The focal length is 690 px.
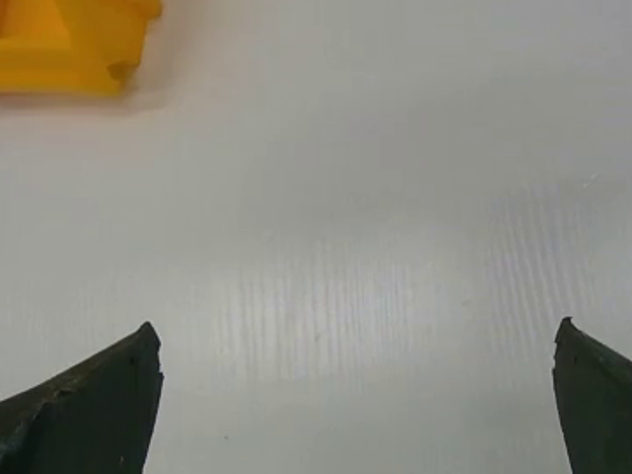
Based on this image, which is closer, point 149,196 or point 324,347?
point 324,347

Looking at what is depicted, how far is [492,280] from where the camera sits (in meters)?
0.287

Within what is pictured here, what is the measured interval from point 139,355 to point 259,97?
0.230 meters

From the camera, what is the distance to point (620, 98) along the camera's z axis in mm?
279

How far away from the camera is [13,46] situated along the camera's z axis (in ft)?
1.176

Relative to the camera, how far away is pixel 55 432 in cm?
10.5

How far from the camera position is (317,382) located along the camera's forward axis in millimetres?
310

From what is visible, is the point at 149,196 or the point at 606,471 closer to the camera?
the point at 606,471

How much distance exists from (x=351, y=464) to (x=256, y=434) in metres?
0.048

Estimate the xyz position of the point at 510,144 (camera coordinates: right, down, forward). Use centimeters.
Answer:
(8.5, -4.0, 29.4)

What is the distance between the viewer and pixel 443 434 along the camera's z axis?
0.284m

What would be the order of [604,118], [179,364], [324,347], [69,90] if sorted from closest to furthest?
[604,118]
[324,347]
[179,364]
[69,90]

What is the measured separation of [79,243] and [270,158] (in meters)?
0.118

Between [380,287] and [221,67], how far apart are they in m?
0.145

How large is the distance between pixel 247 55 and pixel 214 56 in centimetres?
1.9

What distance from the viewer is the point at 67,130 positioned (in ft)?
1.298

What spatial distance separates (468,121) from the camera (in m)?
0.304

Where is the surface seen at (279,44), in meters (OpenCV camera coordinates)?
(-0.018, -0.096, 0.351)

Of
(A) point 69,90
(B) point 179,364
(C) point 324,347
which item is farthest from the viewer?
(A) point 69,90

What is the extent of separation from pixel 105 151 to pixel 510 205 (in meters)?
0.219

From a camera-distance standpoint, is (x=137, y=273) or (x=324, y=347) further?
(x=137, y=273)

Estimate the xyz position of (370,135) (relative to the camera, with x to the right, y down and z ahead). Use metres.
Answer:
(0.026, -0.047, 0.322)

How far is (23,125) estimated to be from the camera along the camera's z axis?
41.0cm
